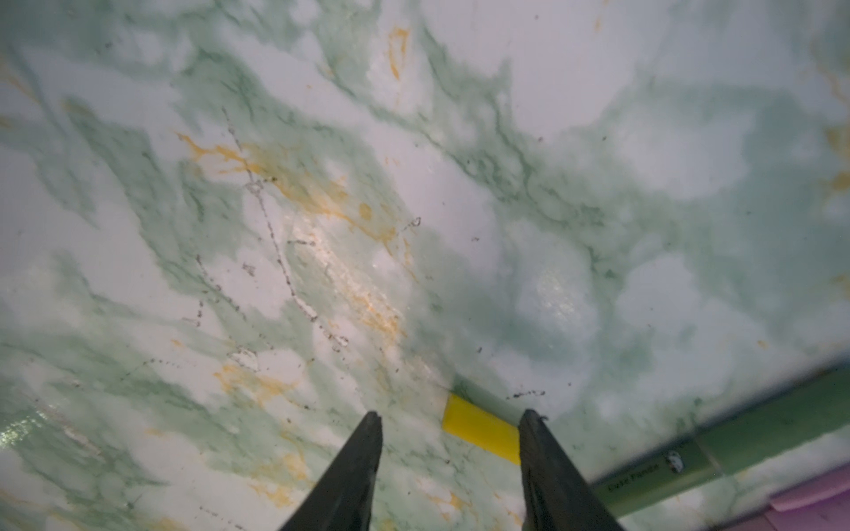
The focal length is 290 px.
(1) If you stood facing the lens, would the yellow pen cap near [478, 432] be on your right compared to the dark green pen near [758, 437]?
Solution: yes
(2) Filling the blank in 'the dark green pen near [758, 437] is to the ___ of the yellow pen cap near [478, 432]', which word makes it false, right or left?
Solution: left
